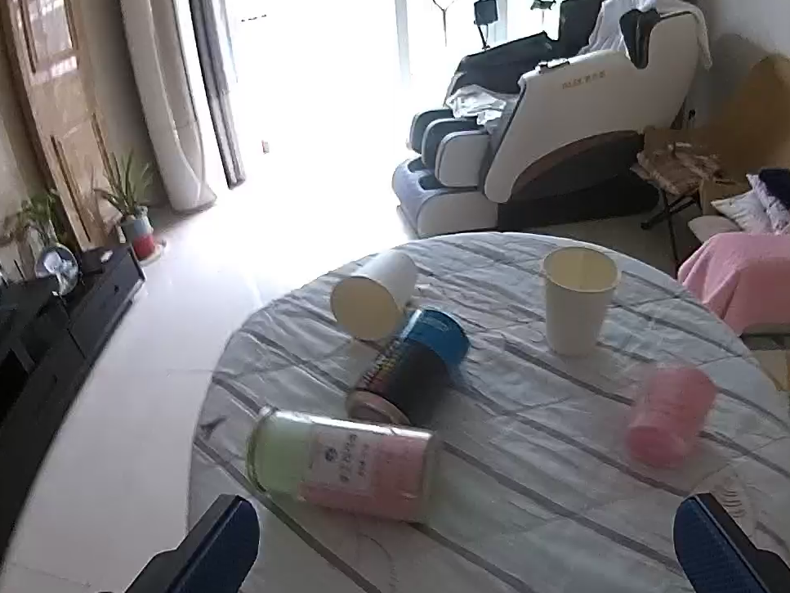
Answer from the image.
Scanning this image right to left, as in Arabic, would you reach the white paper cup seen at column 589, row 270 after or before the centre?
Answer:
before
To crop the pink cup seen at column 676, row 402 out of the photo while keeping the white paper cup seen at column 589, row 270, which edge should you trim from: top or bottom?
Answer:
bottom
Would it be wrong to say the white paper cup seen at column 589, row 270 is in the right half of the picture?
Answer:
no
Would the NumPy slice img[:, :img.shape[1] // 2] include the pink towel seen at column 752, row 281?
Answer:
no
